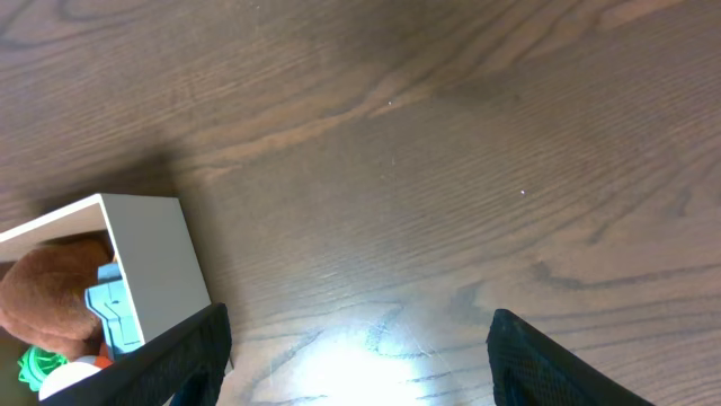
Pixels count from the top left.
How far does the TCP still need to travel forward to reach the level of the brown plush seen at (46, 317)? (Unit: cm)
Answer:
approximately 16.4 centimetres
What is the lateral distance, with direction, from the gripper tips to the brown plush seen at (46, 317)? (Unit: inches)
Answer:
10.4 inches to the left
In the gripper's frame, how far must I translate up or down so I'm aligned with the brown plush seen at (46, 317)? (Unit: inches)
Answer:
5.7 inches down
